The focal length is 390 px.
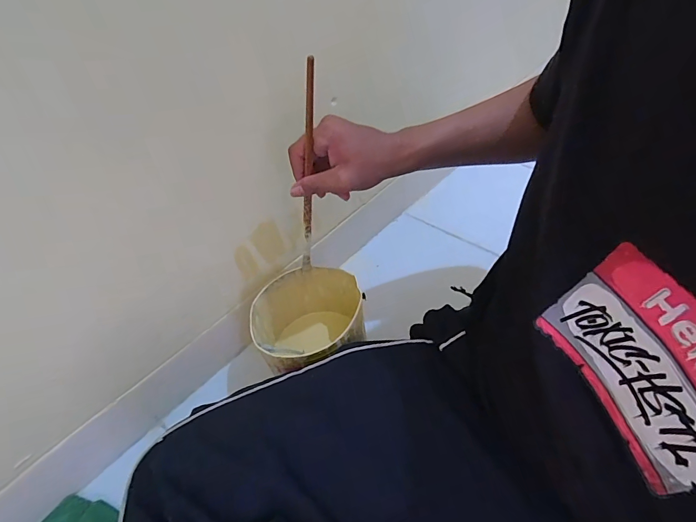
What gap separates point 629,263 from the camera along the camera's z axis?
219 millimetres

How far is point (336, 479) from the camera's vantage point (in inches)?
13.60

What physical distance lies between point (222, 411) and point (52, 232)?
0.887 ft

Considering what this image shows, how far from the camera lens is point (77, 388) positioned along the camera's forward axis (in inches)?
19.07

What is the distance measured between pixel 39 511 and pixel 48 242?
1.169 ft

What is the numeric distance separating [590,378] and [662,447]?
49 millimetres

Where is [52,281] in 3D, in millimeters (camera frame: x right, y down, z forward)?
(-334, 23, 440)

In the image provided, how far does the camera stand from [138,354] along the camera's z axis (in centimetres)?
52.5

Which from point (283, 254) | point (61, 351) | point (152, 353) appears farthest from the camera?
point (283, 254)

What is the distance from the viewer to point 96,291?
472mm

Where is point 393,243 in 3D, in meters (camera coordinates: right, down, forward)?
(0.091, -0.035, 0.781)

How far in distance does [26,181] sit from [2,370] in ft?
0.707

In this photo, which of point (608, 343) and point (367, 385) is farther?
point (367, 385)

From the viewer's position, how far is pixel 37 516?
0.498 metres

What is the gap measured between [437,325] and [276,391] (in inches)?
7.70

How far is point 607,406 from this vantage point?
0.242m

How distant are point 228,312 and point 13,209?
0.925ft

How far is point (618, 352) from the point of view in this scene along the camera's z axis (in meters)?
0.236

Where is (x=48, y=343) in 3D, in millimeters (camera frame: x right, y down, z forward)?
(-352, 97, 457)

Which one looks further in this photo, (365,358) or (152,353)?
(152,353)

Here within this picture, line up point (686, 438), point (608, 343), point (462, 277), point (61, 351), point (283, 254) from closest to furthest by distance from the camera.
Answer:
point (686, 438), point (608, 343), point (61, 351), point (283, 254), point (462, 277)

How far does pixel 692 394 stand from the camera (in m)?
0.200

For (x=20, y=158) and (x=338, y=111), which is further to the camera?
(x=338, y=111)
